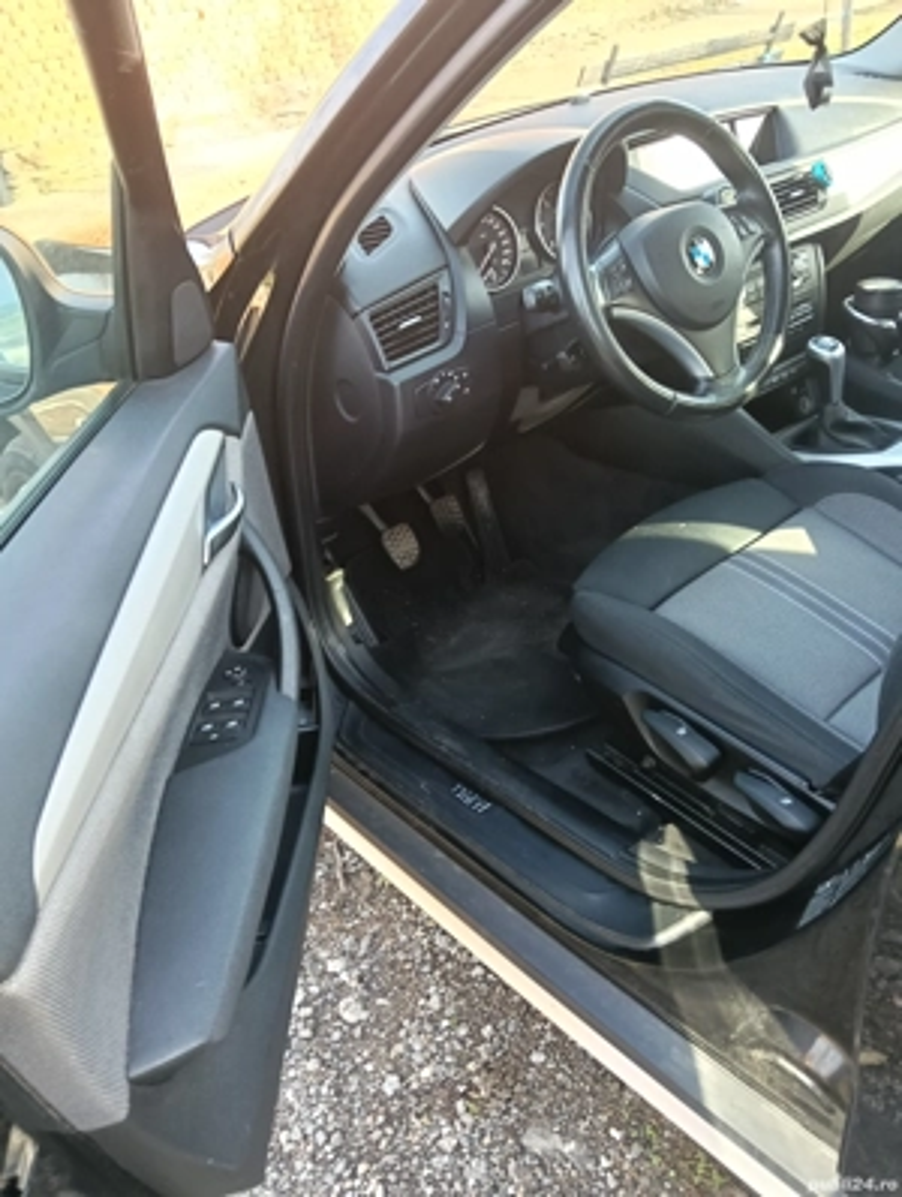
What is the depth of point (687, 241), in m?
1.11
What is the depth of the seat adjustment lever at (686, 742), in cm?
113.8
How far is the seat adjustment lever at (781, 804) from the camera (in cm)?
106.5
